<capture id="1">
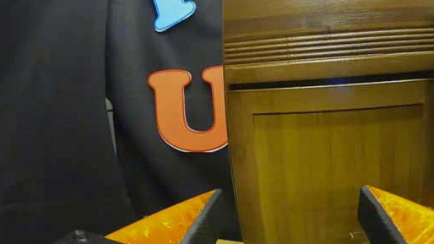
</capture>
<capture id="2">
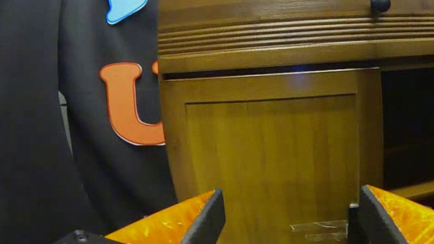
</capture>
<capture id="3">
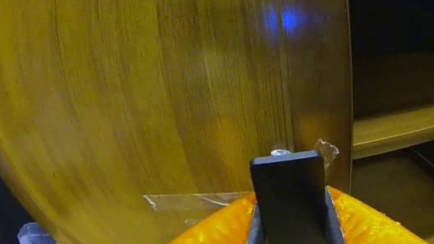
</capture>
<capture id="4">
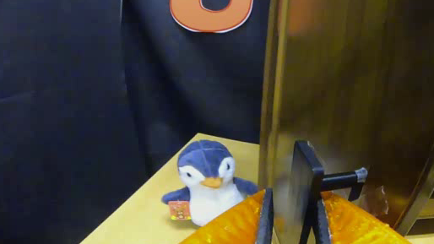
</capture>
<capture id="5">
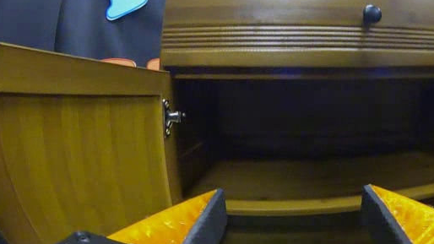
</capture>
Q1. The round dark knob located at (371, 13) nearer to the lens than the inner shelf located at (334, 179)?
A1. Yes

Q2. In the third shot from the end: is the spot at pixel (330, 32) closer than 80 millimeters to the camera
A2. No

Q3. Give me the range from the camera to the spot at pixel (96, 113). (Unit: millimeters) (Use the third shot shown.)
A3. 137 millimeters

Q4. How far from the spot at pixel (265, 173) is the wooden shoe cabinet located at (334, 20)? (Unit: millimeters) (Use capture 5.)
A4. 359 millimeters

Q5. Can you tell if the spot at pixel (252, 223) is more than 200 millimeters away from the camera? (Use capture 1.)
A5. Yes

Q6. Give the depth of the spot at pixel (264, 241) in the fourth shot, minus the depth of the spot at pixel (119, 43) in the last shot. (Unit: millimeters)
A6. -724 millimeters

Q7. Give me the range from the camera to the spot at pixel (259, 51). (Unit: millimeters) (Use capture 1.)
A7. 292 millimeters

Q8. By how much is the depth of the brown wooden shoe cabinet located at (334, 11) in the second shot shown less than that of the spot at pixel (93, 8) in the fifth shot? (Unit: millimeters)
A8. 542 millimeters

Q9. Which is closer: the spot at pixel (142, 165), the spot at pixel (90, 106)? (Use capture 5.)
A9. The spot at pixel (90, 106)

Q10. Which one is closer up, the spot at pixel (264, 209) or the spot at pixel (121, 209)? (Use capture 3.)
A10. The spot at pixel (264, 209)

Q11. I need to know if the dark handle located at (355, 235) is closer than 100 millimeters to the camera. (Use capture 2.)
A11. No

